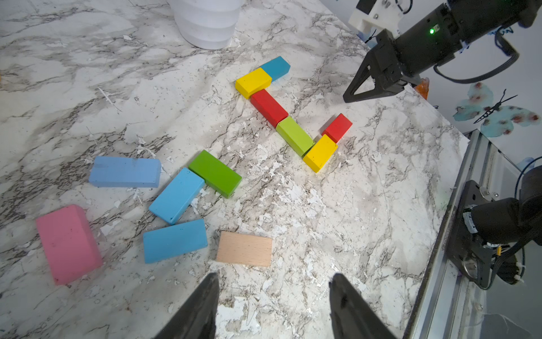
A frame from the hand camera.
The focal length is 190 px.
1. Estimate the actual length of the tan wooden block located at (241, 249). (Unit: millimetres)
59
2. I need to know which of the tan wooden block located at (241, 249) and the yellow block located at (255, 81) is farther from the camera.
yellow block
